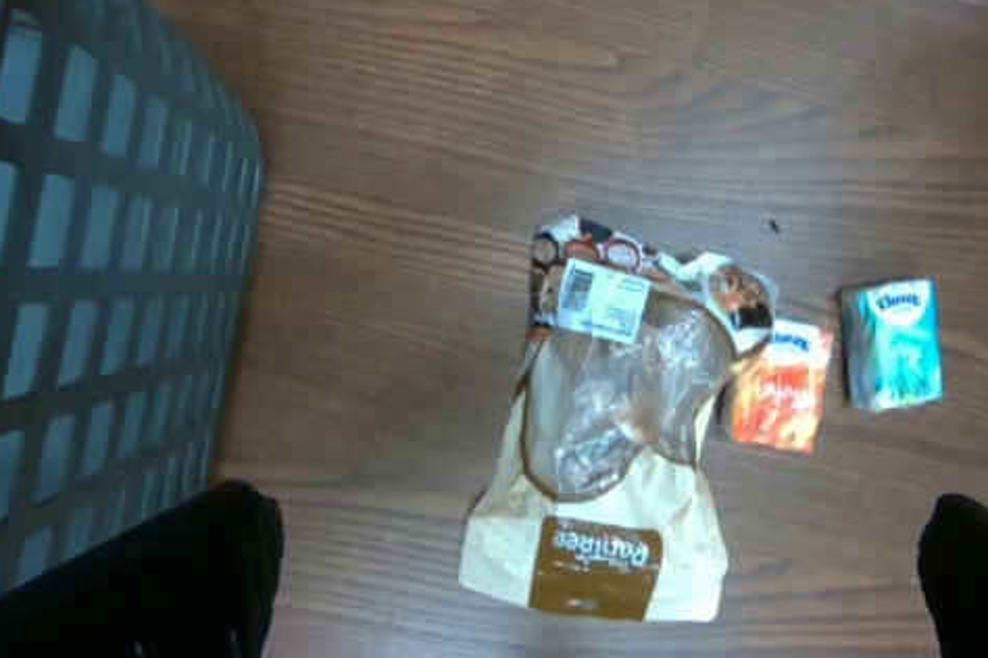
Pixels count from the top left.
The approach-axis offset between the TCP and the white barcode label at pixel 603,294 is 26.7 centimetres.
The side of the gripper that the grey slatted basket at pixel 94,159 is on is the left.
Ignoring sideways offset, the grey slatted basket is ahead of the fingertips along the approach axis by 13.1 centimetres.
According to the wrist camera, the grey slatted basket sits relative to the claw's center line at 1.6 centimetres up.
In the left-right direction, the white barcode label at pixel 603,294 is displaced from the claw by 0.4 centimetres right.
